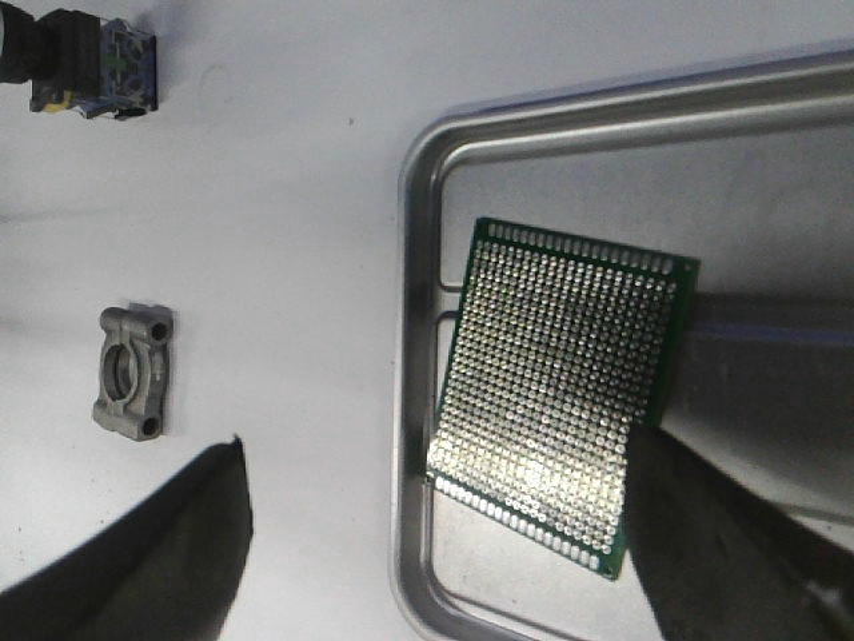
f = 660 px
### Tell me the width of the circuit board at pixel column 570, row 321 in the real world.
I'd estimate 5.9 centimeters.

